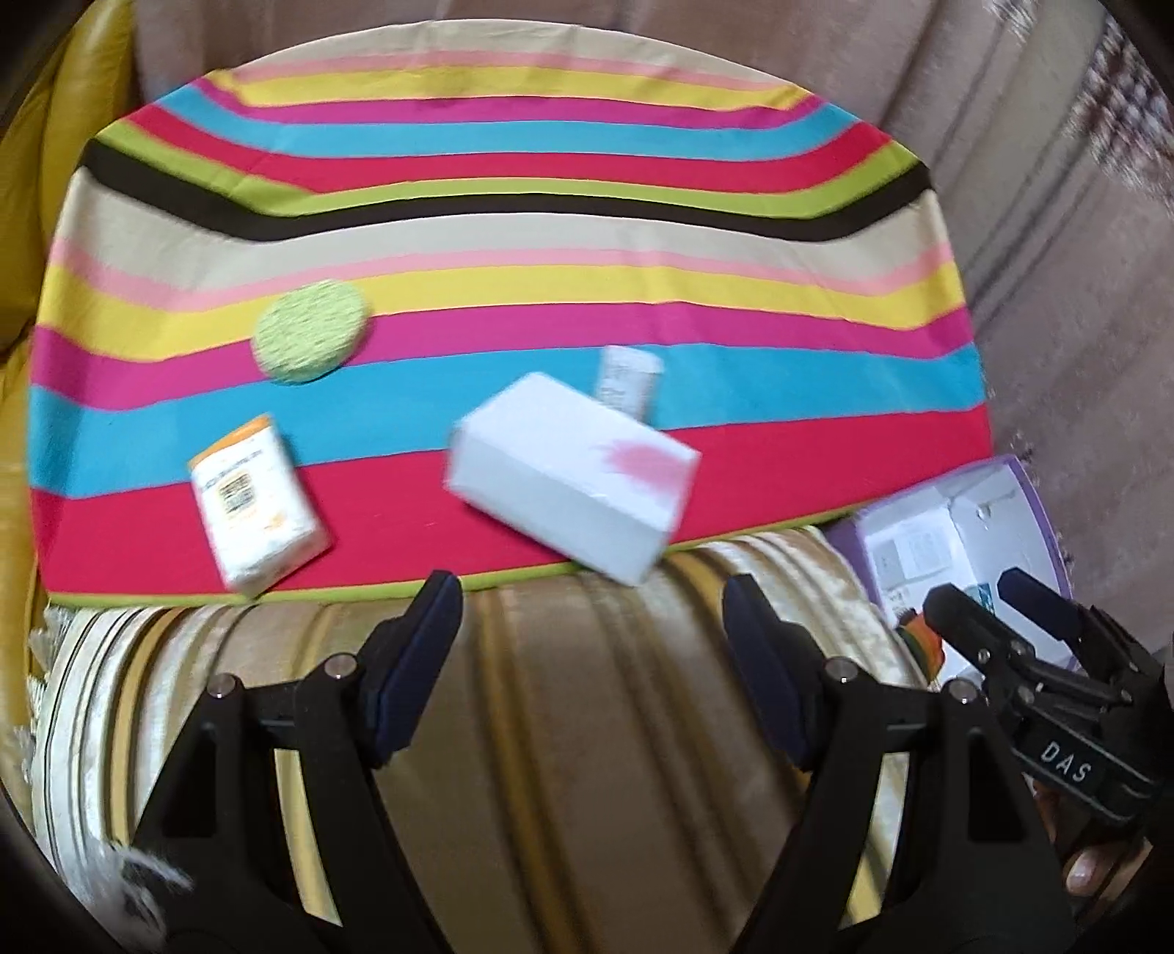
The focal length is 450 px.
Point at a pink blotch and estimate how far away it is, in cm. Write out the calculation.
Pixel: (651, 464)
Endpoints: (608, 446), (686, 485)
Apparent size = sqrt((686 - 608)^2 + (485 - 446)^2) = 87 px
Actual size: about 3.4 cm
Depth = focal length * actual size / apparent size = 450 * 3.4 / 87 = 17.6 cm
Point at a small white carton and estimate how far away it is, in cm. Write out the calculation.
Pixel: (628, 379)
Endpoints: (598, 374), (656, 389)
Apparent size = sqrt((656 - 598)^2 + (389 - 374)^2) = 60 px
Actual size: about 2.7 cm
Depth = focal length * actual size / apparent size = 450 * 2.7 / 60 = 20.2 cm
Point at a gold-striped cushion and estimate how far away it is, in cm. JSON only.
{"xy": [558, 771], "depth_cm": 10.1}
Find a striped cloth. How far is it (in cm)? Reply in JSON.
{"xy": [514, 184], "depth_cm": 37.1}
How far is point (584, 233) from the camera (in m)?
0.338
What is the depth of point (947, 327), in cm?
35.3
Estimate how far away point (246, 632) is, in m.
0.122
